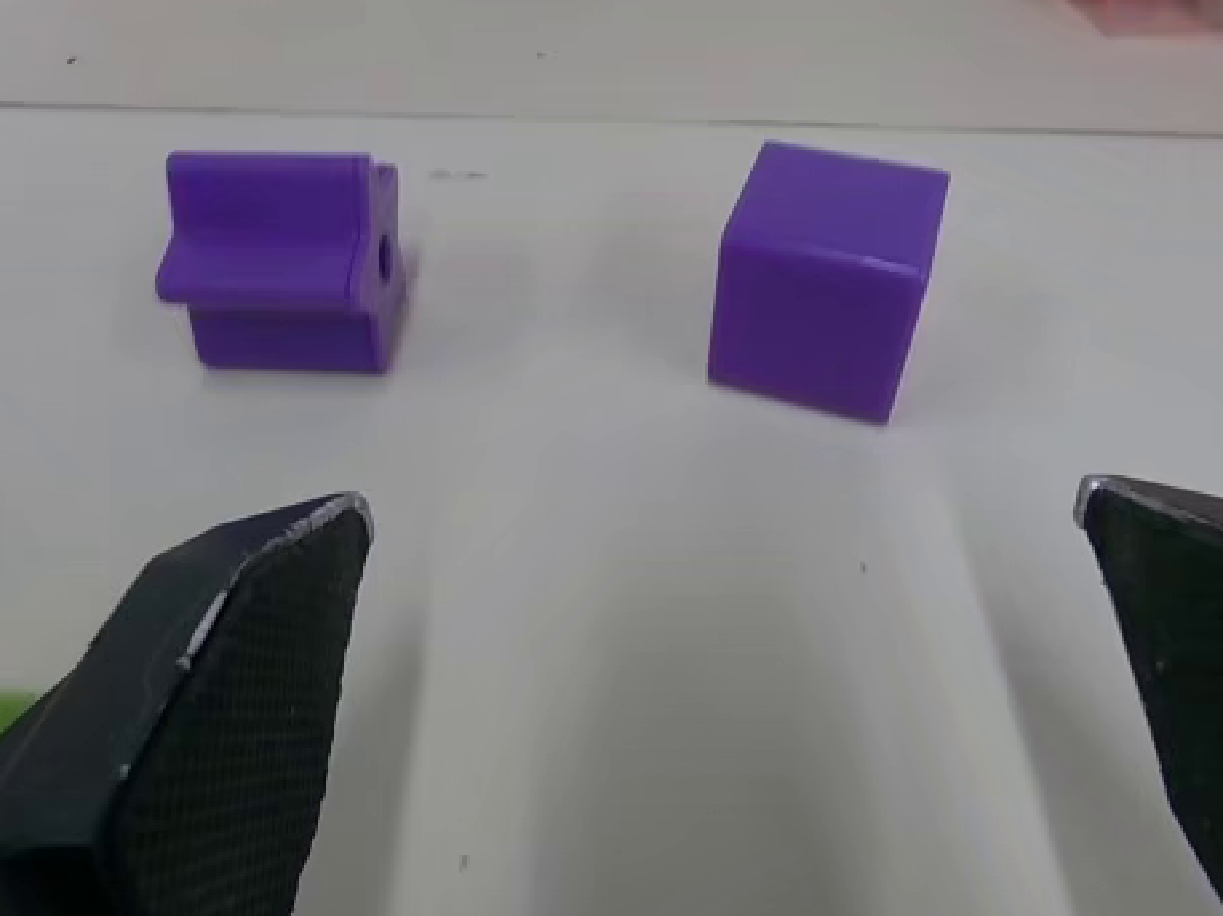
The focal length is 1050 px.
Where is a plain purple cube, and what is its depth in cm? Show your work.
Pixel: (829, 276)
Edges: (790, 400), (850, 157)
Size in pixels = sqrt((850 - 790)**2 + (400 - 157)**2) = 250 px
True size ~ 4.1 cm
Distance from the camera = focal length * true size / size in pixels = 1050 * 4.1 / 250 = 17.2 cm
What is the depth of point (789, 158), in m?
0.173
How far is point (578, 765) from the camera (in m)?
0.133
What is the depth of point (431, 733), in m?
0.135
